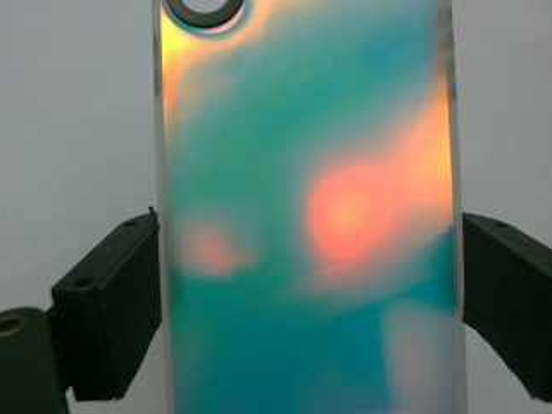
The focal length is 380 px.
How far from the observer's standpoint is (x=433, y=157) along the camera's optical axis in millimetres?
82

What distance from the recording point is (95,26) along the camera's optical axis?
26.9 centimetres

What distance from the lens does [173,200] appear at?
0.268 feet

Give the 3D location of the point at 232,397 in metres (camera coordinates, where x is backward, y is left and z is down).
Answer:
(-0.088, 0.010, 0.045)

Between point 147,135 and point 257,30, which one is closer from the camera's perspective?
point 257,30

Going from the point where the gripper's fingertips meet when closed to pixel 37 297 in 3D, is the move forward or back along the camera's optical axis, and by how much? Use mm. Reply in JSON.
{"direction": "forward", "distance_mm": 62}

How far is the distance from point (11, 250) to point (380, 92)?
0.630 ft

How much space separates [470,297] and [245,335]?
0.165ft

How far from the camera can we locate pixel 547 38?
28.0cm

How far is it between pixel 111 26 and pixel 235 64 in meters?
0.241

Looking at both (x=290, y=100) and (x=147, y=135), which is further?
(x=147, y=135)

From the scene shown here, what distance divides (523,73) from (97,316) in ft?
1.008

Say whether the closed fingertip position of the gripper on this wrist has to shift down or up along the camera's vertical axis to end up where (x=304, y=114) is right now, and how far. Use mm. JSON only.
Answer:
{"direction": "up", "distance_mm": 27}

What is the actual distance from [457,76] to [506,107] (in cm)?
3.8

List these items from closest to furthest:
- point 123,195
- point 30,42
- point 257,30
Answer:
point 257,30, point 123,195, point 30,42

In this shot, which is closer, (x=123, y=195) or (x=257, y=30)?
(x=257, y=30)

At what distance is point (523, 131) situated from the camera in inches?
9.26

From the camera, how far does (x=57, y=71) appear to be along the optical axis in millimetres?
246

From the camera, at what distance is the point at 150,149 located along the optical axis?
0.716 ft

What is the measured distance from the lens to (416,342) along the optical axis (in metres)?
0.085

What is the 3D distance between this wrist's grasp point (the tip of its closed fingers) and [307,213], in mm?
34

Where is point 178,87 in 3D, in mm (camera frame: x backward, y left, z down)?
(-81, 21, -26)

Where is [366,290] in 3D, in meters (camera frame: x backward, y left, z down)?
(-0.081, -0.020, 0.018)

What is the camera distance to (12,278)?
17.9cm

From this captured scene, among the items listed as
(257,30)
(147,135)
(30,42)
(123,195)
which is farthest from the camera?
(30,42)

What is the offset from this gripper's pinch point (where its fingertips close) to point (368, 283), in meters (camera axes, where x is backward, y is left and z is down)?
(0.032, -0.009, 0.009)

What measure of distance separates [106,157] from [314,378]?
0.590ft
